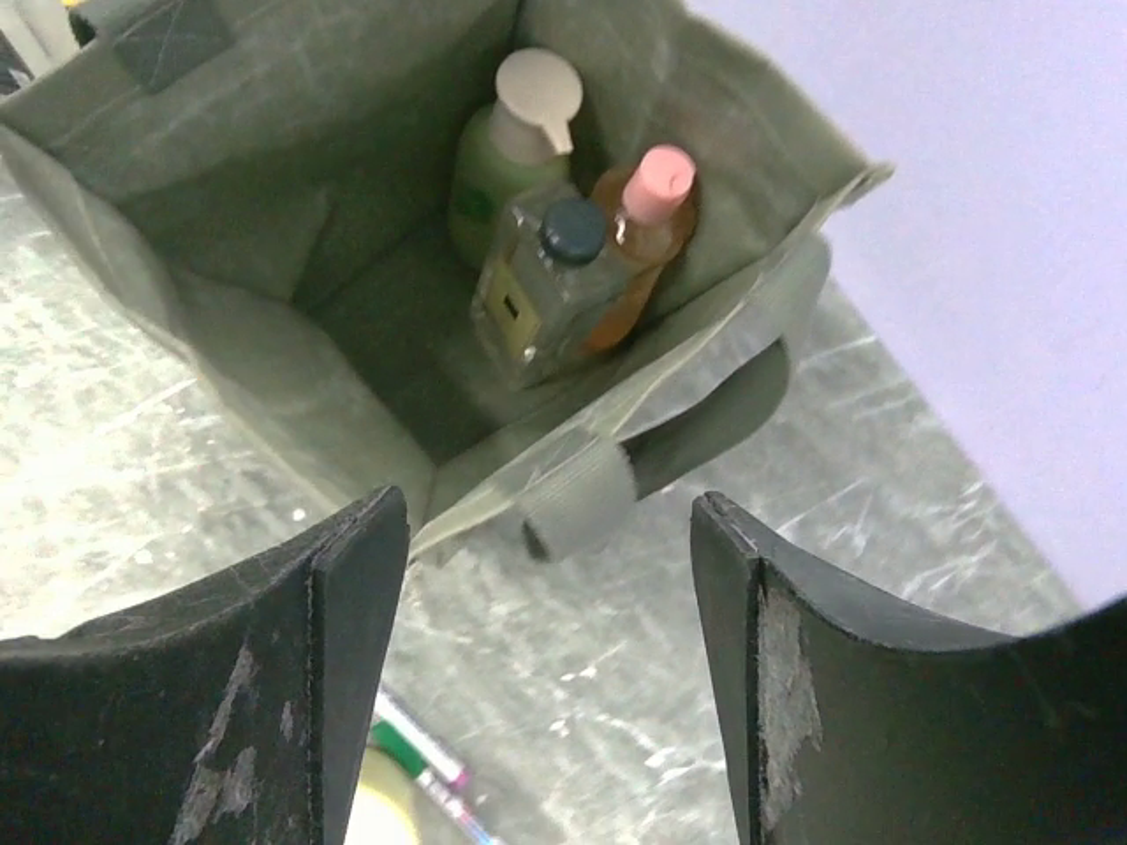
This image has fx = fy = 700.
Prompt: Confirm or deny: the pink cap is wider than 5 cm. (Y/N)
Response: N.

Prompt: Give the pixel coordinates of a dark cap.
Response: <573, 229>

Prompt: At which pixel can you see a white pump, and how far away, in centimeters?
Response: <502, 159>, 41.2 cm

